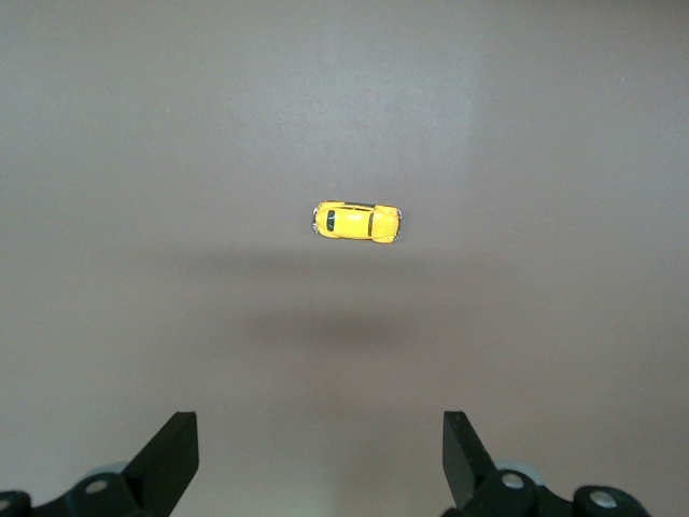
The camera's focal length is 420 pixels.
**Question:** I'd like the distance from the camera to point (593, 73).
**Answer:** ~20.4 inches

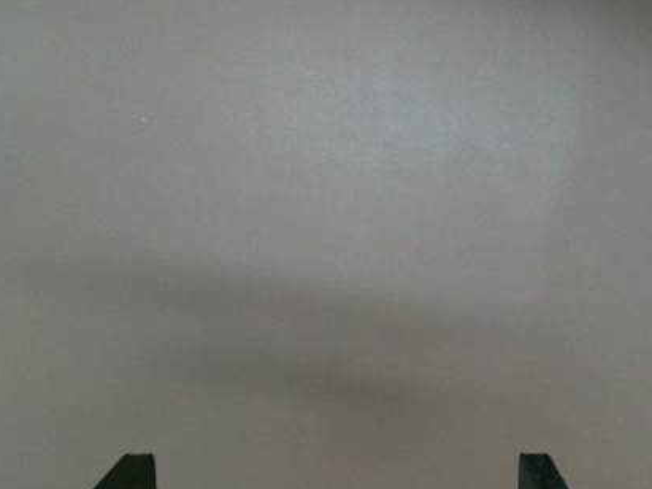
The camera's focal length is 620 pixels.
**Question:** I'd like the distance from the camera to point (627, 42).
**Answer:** ~21.2 inches

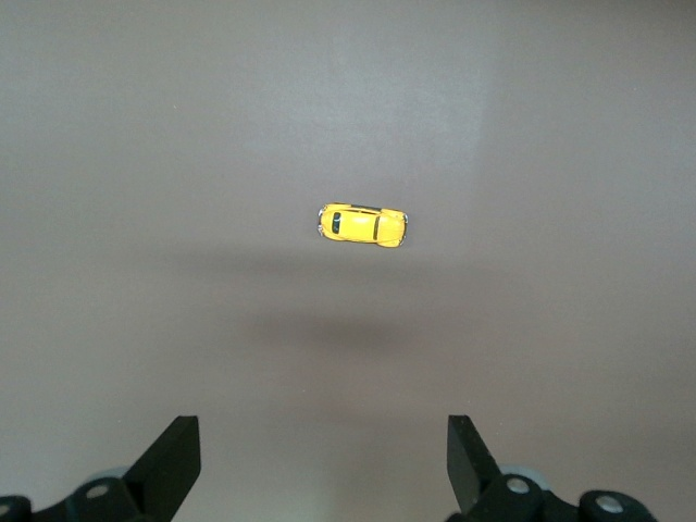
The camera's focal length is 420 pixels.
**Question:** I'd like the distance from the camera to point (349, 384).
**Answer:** ~23.4 inches

